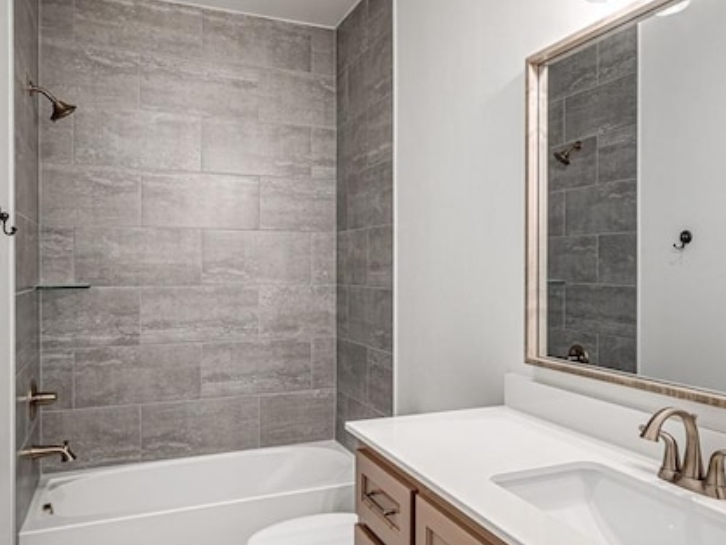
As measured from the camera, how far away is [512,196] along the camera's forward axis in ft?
6.22

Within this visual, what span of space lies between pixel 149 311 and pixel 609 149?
2.32 meters

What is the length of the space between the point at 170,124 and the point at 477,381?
2.01 meters

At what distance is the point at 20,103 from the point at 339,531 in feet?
6.37

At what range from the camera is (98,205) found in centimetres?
299

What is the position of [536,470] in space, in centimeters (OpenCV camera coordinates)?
(37, 42, 130)

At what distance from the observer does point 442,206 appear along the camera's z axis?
2.31 metres

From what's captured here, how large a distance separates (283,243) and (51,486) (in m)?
1.55

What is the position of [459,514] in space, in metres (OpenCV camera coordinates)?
(0.18, 0.46, 1.17)

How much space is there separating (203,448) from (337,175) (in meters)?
1.58

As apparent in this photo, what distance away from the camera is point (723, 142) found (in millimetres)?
1259

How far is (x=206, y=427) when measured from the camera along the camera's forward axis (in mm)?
3178

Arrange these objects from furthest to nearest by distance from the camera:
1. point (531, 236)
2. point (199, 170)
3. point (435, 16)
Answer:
point (199, 170) → point (435, 16) → point (531, 236)

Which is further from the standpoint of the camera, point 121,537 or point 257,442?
point 257,442

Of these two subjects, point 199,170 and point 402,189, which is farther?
point 199,170

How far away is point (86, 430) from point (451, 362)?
6.00 ft

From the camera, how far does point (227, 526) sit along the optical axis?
2621 millimetres

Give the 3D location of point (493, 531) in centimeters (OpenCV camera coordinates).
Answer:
(22, 43, 103)

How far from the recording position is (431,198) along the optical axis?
239 cm

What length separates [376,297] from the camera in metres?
2.90

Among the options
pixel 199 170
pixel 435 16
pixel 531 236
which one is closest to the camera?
pixel 531 236

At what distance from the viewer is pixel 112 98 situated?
9.88 ft

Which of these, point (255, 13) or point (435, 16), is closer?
point (435, 16)
